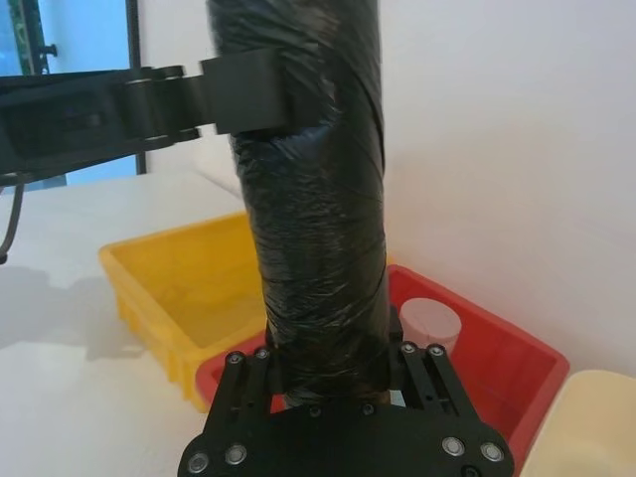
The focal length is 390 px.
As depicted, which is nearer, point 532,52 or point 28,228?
point 532,52

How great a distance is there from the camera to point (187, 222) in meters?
0.55

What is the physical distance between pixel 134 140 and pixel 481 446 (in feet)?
0.39

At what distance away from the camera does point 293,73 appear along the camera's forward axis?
0.10 meters

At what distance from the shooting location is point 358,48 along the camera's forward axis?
0.10 meters

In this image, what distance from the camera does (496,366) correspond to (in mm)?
342

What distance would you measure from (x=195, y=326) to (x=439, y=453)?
0.32 metres

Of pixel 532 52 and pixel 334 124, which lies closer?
pixel 334 124

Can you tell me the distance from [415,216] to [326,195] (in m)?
0.35

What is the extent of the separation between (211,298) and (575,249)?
1.157 ft

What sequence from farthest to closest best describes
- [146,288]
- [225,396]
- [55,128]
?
1. [146,288]
2. [225,396]
3. [55,128]

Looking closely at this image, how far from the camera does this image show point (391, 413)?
0.369ft

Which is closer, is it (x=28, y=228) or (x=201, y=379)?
(x=201, y=379)

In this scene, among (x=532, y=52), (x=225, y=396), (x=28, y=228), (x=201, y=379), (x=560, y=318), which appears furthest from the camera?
(x=28, y=228)

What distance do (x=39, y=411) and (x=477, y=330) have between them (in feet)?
1.16

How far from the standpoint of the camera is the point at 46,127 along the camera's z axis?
94mm

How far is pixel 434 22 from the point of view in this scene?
37.6cm

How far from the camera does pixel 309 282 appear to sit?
12.4 cm

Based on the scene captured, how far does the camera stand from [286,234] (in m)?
0.12

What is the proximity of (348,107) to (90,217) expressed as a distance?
53.2 centimetres

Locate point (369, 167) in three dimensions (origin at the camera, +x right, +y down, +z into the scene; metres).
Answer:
(0.014, -0.021, 0.115)

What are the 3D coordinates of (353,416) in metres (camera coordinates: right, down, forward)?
(0.010, 0.051, 0.112)

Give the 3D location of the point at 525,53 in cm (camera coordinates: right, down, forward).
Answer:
(17.4, -15.8, 32.8)
